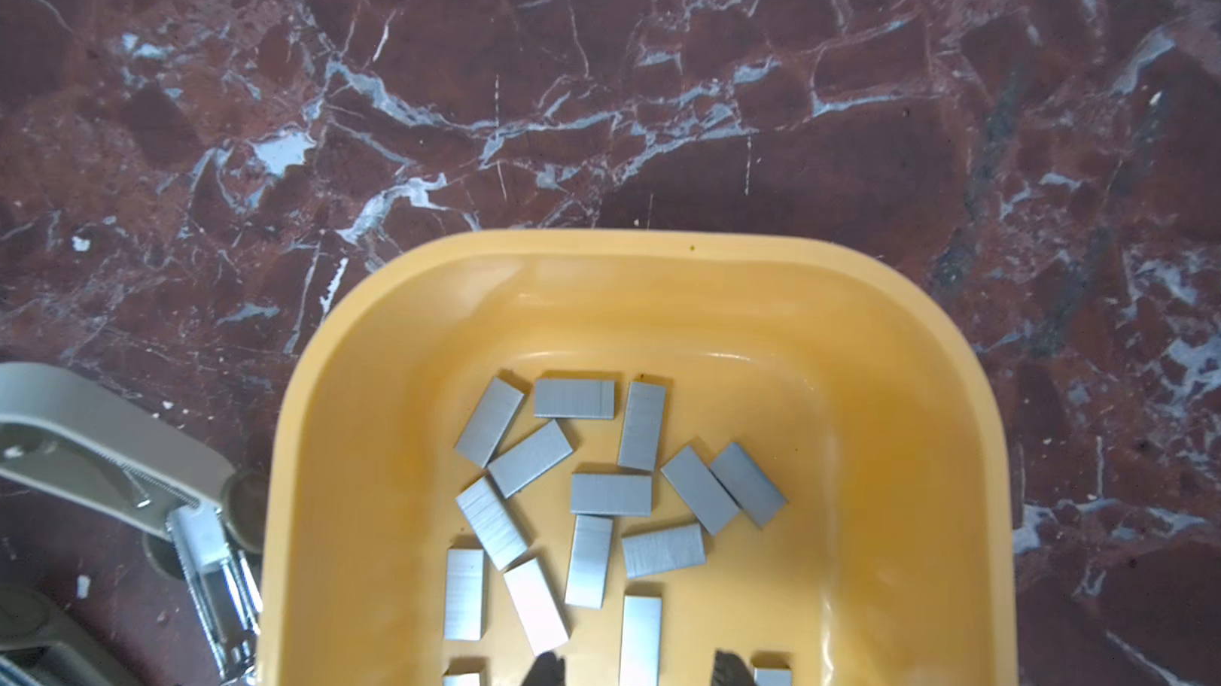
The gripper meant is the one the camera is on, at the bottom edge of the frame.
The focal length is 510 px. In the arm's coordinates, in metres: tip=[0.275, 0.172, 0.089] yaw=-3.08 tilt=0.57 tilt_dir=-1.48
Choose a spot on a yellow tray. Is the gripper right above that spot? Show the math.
Yellow tray: at (813, 361)
Where the gripper would land: (630, 572)
Offset right in the picture ≈ 0.063 m
Offset up in the picture ≈ 0.066 m
Picture right, in the arm's axes = (cos(yaw), sin(yaw)) = (cos(-3.08), sin(-3.08)) = (-0.998, -0.062)
Picture up, in the arm's axes = (-sin(yaw), cos(yaw)) = (0.062, -0.998)
Move = offset right × picture right + offset up × picture up = 0.063 × (-0.998, -0.062) + 0.066 × (0.062, -0.998) = (-0.059, -0.070) m
New position = tip + move = (0.275, 0.172) + (-0.059, -0.070) = (0.216, 0.102) m
Distance to move = √((-0.059)² + (-0.070)²) = 0.092 m
Lined up (within 0.02 m)? 0.092 ≥ 0.02, so no
